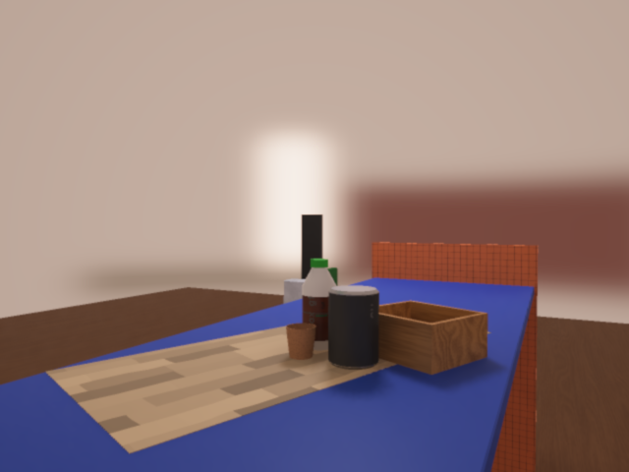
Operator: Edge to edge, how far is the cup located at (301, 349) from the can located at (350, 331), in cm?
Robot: approx. 2.4 cm
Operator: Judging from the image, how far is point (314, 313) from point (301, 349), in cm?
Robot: approx. 7.4 cm
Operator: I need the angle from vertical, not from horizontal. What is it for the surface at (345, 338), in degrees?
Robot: approx. 0°
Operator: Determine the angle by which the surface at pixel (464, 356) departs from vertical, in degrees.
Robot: approx. 0°
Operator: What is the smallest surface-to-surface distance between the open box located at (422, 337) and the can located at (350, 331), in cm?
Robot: approx. 0.9 cm
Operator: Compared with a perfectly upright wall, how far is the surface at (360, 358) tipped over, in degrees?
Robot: approx. 0°
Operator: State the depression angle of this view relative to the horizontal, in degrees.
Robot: approx. 1°
